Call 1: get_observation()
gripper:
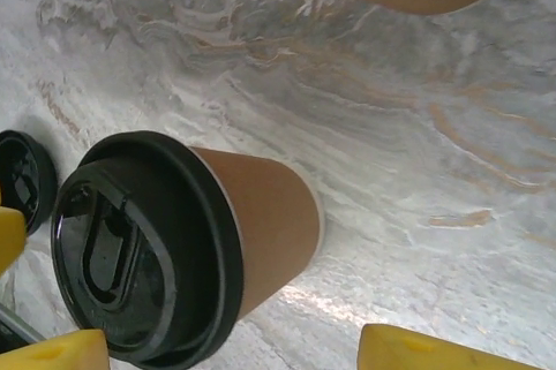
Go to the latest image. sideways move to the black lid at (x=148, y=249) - Left 26 mm
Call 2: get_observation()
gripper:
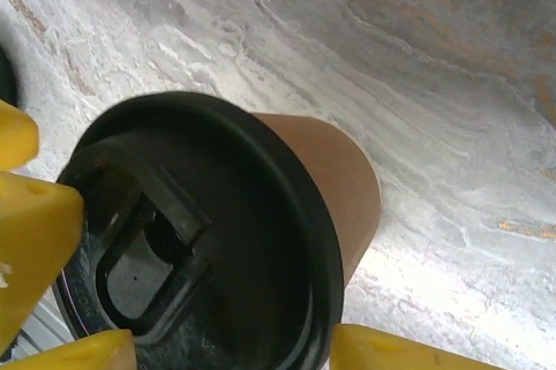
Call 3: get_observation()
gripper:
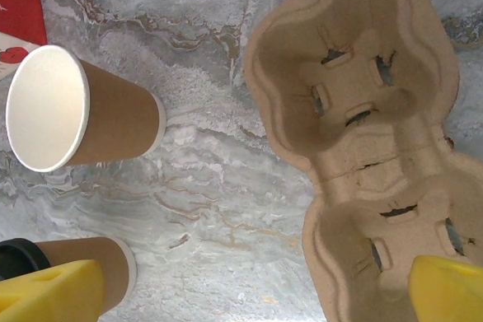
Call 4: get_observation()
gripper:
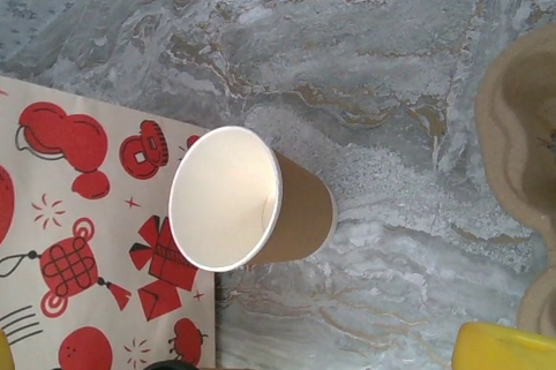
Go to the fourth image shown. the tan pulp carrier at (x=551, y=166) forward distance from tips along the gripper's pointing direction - 138 mm
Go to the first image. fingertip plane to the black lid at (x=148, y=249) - 47 mm
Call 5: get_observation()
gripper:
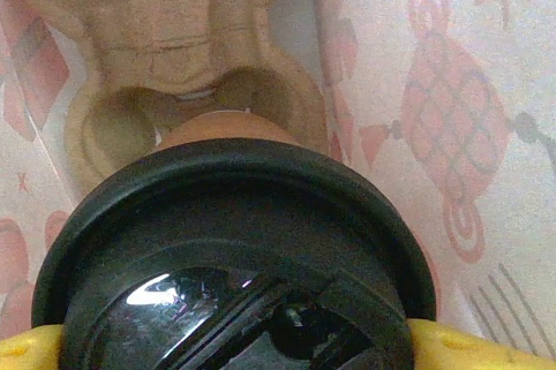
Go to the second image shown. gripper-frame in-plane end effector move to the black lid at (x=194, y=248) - Left 8 mm; up 22 mm
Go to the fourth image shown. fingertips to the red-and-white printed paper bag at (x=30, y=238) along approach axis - 167 mm
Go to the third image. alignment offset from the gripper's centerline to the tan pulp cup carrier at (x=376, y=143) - Right 62 mm; up 6 mm
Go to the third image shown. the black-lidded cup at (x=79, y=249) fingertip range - 224 mm
